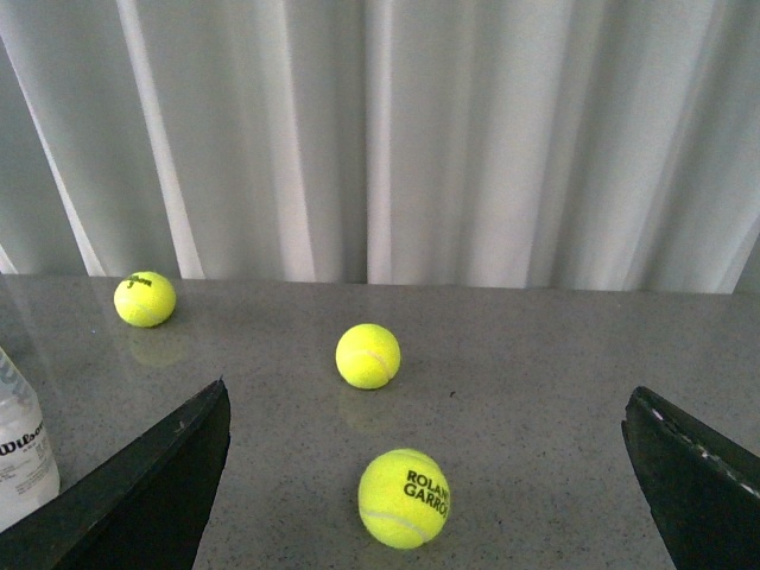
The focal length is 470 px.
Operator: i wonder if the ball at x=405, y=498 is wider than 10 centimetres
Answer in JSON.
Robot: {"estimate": false}
